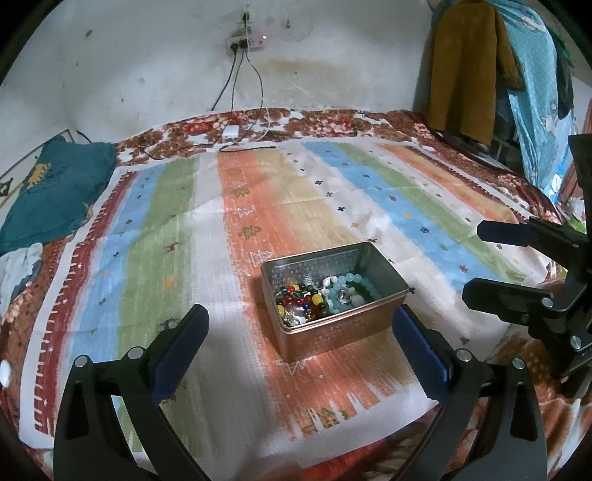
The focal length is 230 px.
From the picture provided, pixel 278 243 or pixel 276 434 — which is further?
pixel 278 243

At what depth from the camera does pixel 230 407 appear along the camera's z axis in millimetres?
168

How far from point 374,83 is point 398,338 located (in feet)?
4.66

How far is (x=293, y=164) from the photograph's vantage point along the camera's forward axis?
63.0 cm

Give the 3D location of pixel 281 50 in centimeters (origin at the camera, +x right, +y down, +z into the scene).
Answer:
(-8.9, -93.9, 80.0)

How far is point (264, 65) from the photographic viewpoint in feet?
2.74

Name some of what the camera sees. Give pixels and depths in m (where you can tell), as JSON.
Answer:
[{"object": "striped cloth", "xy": [237, 229], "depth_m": 0.393}, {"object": "pale turquoise bead bracelet", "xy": [350, 291]}, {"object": "floral sheet", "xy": [322, 122], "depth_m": 0.966}, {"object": "open metal tin", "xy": [335, 335], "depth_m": 0.211}, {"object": "teal pillow", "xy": [48, 185]}, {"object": "multicoloured bead bracelet", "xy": [298, 298]}]

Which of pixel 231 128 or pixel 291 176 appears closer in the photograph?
pixel 291 176

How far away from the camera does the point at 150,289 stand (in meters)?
0.28

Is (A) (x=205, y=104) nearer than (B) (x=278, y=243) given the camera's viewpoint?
No

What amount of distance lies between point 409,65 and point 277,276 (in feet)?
5.11

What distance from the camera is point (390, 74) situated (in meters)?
1.01

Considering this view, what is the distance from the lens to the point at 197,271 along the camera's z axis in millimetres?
311

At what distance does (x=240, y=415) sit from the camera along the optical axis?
0.535ft

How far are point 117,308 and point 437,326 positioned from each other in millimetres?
437

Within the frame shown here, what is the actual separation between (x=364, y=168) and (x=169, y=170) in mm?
598

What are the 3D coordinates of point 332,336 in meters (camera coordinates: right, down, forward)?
(0.033, 0.092, 0.212)

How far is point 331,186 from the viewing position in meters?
0.53
